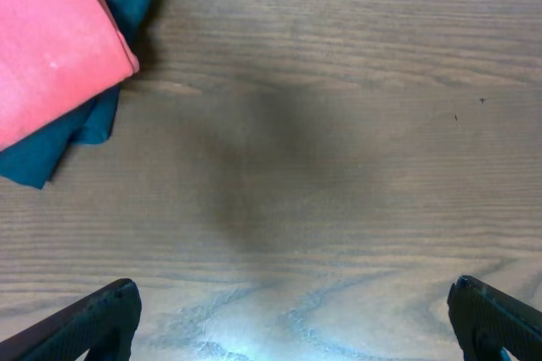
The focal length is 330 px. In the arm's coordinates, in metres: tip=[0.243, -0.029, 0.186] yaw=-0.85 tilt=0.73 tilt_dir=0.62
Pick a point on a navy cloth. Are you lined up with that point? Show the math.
Navy cloth: at (25, 162)
Spot straight below the gripper: (272, 279)
Offset right in the image ≈ -0.193 m
Offset up in the image ≈ 0.086 m
Image right, in the arm's axes = (cos(yaw), sin(yaw)) = (cos(-0.85), sin(-0.85)) = (0.660, -0.751)
Image up, in the arm's axes = (-sin(yaw), cos(yaw)) = (0.751, 0.660)
Move = offset right × image right + offset up × image up = -0.193 × (0.660, -0.751) + 0.086 × (0.751, 0.660) = (-0.063, 0.202) m
Goal = tip + move = (0.243, -0.029) + (-0.063, 0.202) = (0.180, 0.173) m
Distance to move = √((-0.063)² + 0.202²) = 0.212 m
Lined up (within 0.02 m)? 0.212 ≥ 0.02, so no
